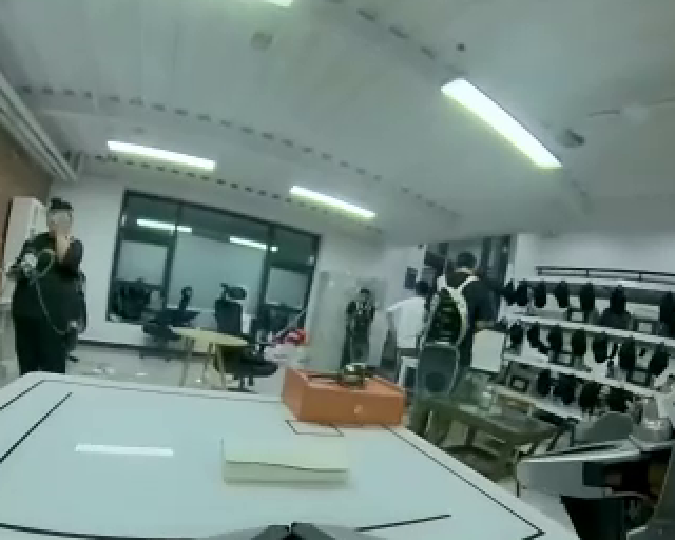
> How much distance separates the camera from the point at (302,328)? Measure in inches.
Roughly 226.1 in from the viewpoint.
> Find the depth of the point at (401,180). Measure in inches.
I'd say 169.3 in.
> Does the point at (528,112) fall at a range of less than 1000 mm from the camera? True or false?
false
